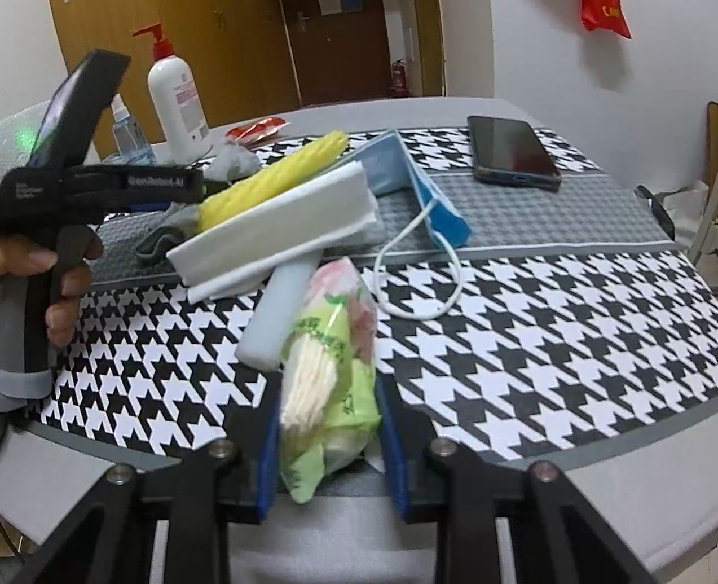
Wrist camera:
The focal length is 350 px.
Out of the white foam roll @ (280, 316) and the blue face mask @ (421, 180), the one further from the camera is the blue face mask.
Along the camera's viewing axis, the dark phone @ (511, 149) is 11.2 in out.
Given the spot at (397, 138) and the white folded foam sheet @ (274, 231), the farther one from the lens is the spot at (397, 138).
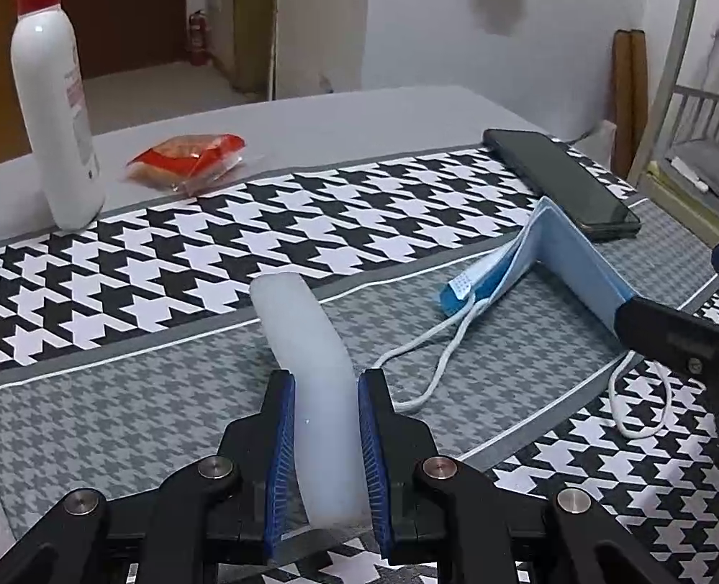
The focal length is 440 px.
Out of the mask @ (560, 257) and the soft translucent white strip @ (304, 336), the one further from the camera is the mask.
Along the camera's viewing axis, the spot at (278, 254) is 10.0 in out.
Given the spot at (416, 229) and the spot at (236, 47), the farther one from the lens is the spot at (236, 47).
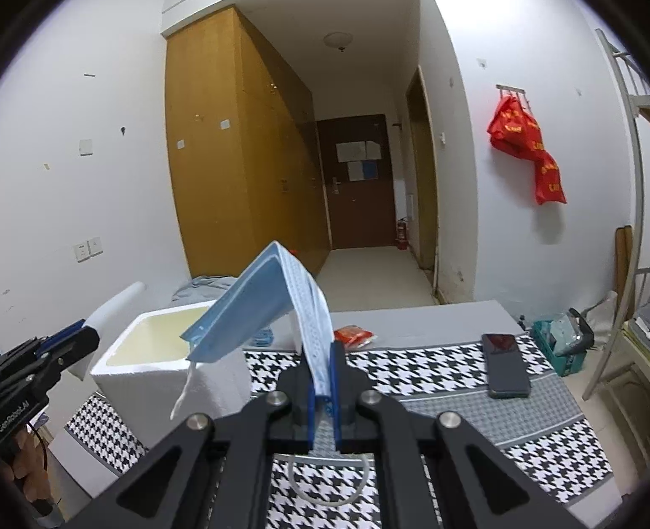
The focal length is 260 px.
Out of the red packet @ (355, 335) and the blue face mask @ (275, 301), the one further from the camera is the red packet.
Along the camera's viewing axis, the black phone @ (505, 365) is 13.3 in out.
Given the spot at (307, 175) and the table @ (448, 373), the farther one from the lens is the spot at (307, 175).
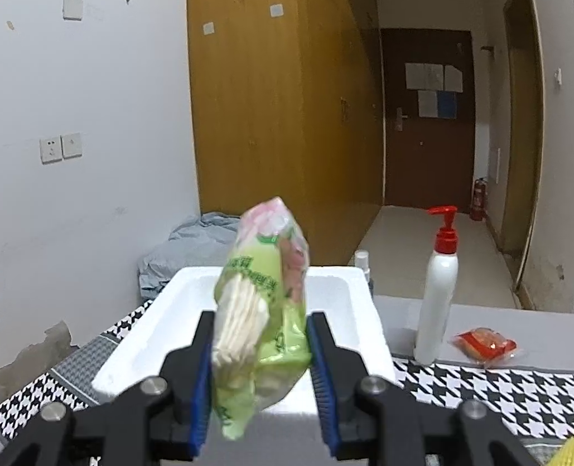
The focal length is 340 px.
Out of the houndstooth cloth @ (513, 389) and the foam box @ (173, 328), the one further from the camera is the houndstooth cloth.
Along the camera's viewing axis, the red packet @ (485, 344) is 15.2 in out.
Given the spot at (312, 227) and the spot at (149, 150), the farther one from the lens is the spot at (312, 227).
